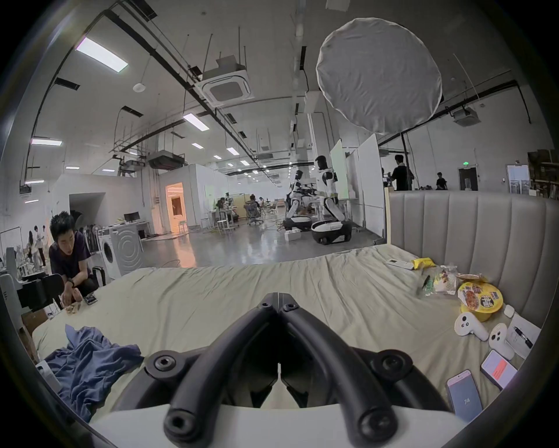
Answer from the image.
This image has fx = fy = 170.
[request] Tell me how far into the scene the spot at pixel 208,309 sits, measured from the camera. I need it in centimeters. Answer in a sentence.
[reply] Its depth is about 54.3 centimetres.
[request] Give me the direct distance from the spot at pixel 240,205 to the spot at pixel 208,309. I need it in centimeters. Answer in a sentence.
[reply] The distance is about 646.7 centimetres.
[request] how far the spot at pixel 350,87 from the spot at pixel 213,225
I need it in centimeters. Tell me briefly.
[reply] Approximately 650.9 centimetres.
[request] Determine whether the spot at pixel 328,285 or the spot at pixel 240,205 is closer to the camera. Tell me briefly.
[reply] The spot at pixel 328,285, it seems.
